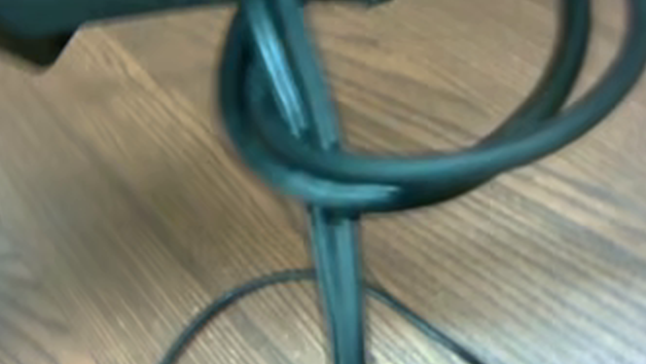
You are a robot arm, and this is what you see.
Query: which of the spot at (176, 193) and the spot at (502, 277) does the camera see from farther away
Result: the spot at (176, 193)
Query: At what distance from the camera does the spot at (355, 109) appear?
Result: approximately 16.6 in
Query: checking depth order, the spot at (22, 100) or the spot at (481, 279) nearer the camera?
Result: the spot at (481, 279)
